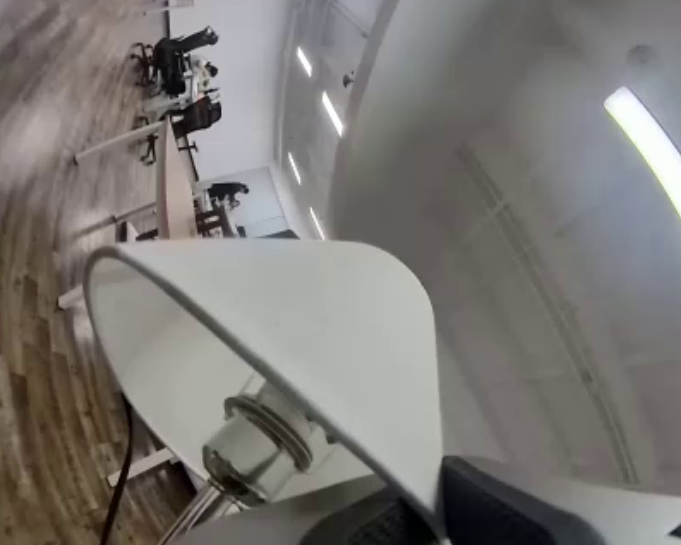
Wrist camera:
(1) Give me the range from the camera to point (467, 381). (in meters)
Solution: 3.90m
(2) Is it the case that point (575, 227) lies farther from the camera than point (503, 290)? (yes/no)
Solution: no
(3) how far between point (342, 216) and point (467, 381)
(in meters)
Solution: 3.43m
